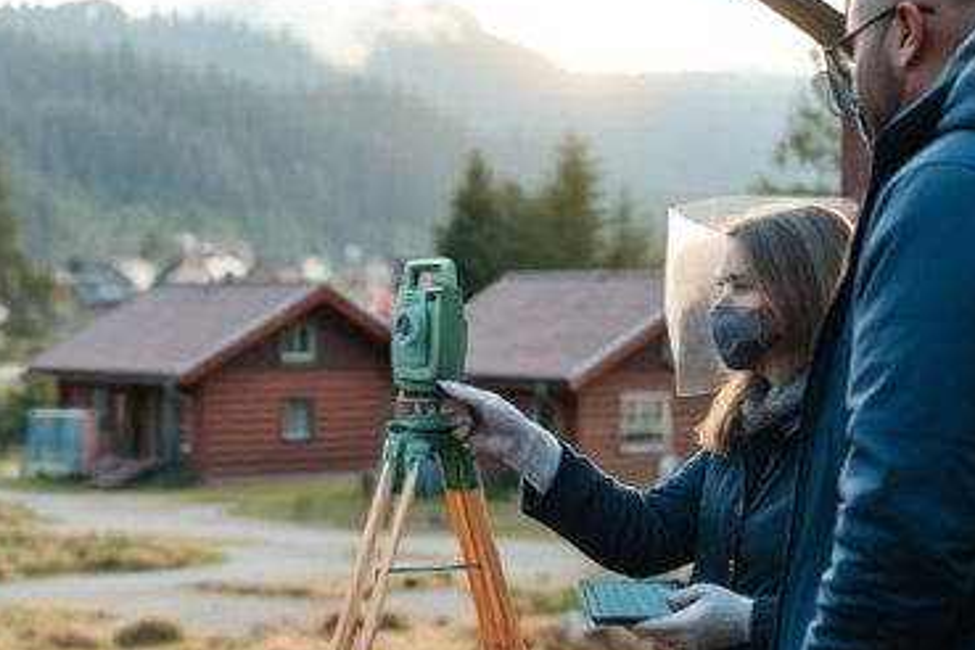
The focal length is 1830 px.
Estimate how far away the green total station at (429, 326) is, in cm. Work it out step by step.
Opposite edges: (430, 257), (430, 396)
Actual span ≈ 34.2 cm
Apparent span = 396 − 257 = 139 px
Depth = focal length × actual span / apparent span = 1830 × 34.2 / 139 = 450.3 cm
